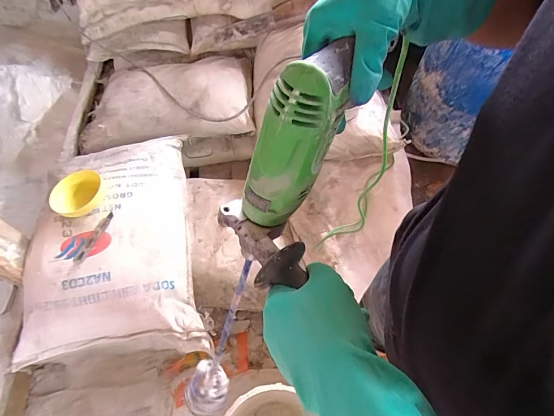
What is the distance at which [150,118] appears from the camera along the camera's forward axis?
1.318 meters

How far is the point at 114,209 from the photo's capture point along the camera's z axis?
958mm

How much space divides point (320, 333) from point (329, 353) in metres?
0.017

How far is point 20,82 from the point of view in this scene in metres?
1.545

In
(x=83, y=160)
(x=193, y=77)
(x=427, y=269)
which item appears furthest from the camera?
(x=193, y=77)

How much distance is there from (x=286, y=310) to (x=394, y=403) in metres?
0.104

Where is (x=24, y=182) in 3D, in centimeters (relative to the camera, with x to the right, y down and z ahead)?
(-115.6, -11.5, 156.3)

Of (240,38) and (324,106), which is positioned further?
(240,38)

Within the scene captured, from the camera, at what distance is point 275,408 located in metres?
1.138

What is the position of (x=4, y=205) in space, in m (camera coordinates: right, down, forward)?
(-1.191, -0.011, 1.494)

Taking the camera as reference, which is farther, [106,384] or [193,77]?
[193,77]

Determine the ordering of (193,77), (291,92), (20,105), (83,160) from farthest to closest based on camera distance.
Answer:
(20,105) > (193,77) > (83,160) > (291,92)

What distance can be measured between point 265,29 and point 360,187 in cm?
81.0

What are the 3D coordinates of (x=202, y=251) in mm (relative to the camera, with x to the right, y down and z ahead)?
(-242, 142, 1108)

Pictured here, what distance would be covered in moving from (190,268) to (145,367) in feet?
1.631

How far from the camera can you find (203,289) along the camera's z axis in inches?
42.19

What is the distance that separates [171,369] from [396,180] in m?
1.051

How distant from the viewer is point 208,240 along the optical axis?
1127 mm

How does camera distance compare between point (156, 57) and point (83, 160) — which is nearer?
point (83, 160)

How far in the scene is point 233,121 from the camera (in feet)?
4.384

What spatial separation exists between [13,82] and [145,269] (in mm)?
1289

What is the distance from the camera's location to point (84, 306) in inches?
34.80

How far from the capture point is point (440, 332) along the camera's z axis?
0.314 metres
